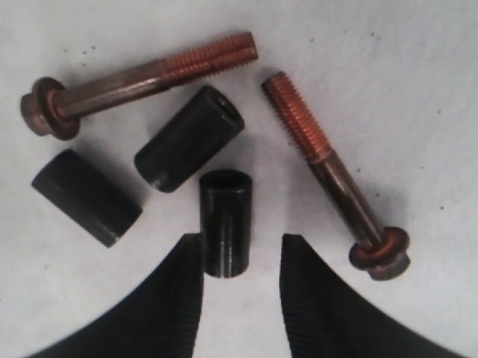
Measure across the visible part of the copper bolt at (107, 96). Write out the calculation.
True size ≈ 6.2 cm
Edge pixels: (23, 116), (230, 69)
Apparent size = √((230 - 23)² + (116 - 69)²) = 212 px
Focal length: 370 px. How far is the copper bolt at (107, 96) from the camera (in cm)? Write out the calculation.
Depth = focal length · true size / apparent size = 370 · 6.2 / 212 = 10.8 cm
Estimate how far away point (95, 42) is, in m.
0.113
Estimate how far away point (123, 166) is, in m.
0.127
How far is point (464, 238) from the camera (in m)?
0.121
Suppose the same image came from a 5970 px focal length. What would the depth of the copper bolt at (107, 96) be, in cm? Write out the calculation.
Depth = focal length · true size / apparent size = 5970 · 6.2 / 212 = 174.6 cm
